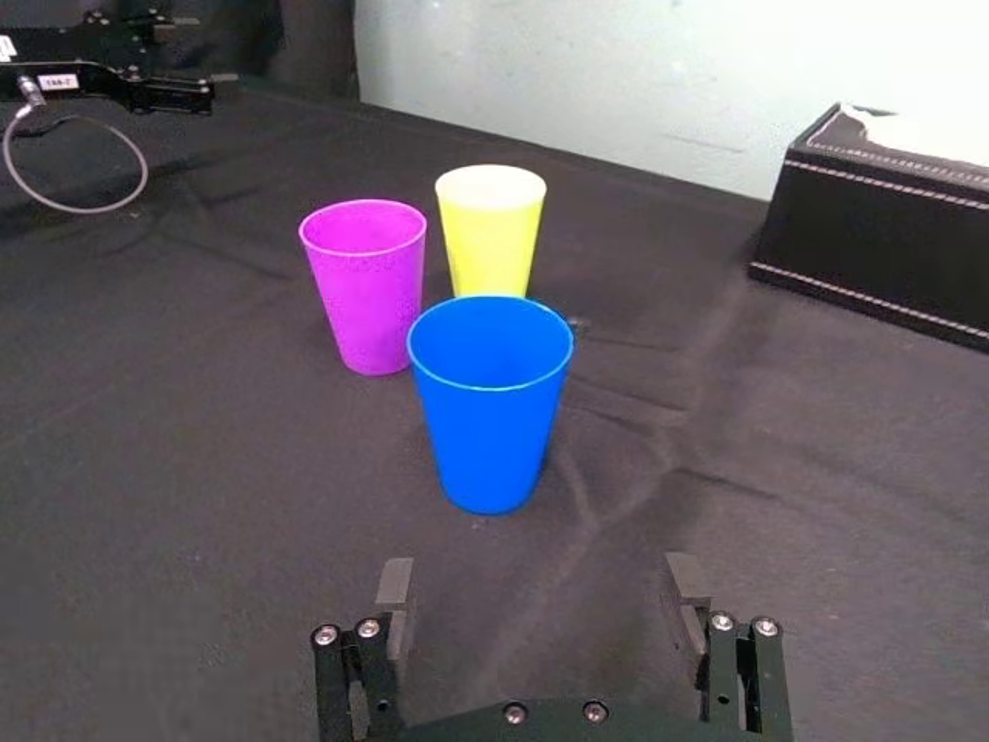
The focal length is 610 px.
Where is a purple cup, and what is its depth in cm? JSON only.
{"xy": [379, 228], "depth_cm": 34.0}
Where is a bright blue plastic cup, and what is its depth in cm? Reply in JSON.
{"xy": [489, 356], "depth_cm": 27.7}
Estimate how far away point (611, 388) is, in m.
0.340
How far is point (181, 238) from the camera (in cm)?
46.7
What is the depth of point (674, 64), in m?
0.773
